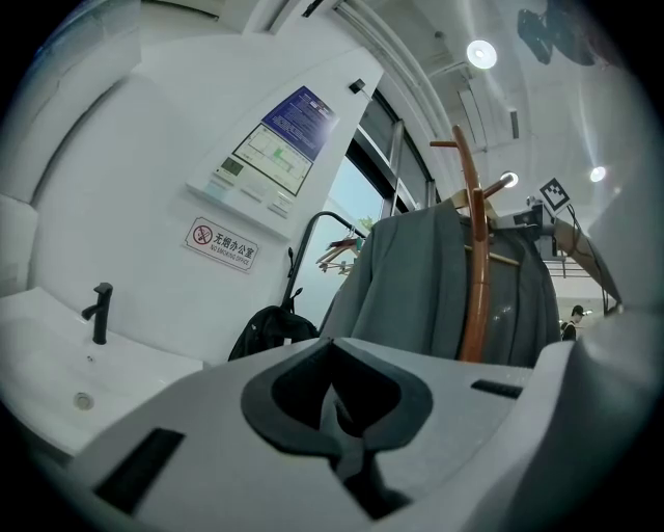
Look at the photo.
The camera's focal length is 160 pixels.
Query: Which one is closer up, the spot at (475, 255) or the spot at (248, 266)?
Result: The spot at (475, 255)
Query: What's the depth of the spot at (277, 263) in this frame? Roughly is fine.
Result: 586 mm
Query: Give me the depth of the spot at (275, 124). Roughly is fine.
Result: 520 mm
